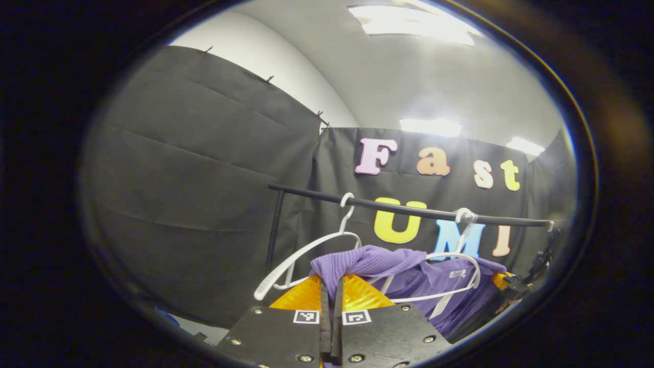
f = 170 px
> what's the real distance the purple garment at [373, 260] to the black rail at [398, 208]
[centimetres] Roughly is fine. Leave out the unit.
21
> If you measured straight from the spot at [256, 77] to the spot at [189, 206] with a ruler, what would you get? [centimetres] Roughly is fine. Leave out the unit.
104
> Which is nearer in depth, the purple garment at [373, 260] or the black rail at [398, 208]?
purple garment
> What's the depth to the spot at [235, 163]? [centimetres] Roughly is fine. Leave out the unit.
79
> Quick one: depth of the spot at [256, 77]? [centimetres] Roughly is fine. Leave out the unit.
83
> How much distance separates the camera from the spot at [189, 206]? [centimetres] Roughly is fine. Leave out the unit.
56
